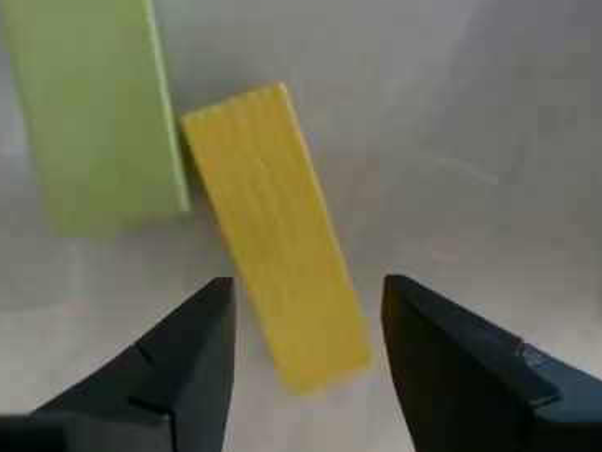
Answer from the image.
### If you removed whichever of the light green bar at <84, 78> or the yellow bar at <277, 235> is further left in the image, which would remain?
The yellow bar.

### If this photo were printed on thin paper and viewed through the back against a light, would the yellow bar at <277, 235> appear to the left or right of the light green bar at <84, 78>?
Left.

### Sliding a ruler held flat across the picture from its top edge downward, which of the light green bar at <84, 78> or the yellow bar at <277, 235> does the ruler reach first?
The light green bar.

